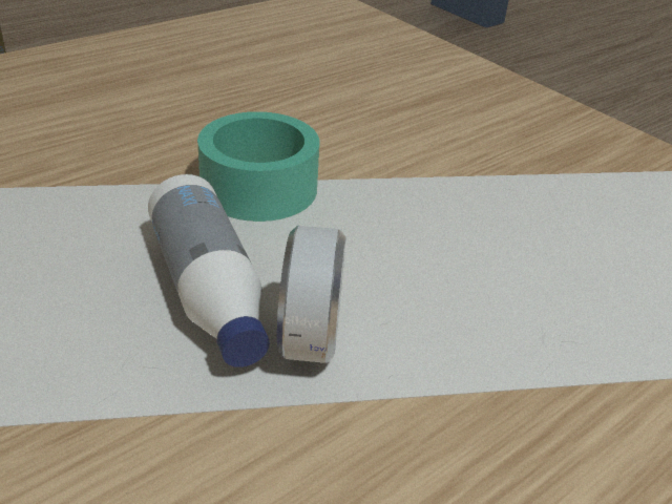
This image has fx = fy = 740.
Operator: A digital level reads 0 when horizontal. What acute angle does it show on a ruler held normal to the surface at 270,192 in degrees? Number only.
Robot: 0
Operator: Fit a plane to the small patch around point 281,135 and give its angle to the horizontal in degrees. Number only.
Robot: 90
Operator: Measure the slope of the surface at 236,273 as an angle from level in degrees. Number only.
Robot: 29
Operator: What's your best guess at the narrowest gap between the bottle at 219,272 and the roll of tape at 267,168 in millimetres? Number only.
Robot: 16
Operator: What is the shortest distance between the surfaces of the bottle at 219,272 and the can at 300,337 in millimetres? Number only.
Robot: 5
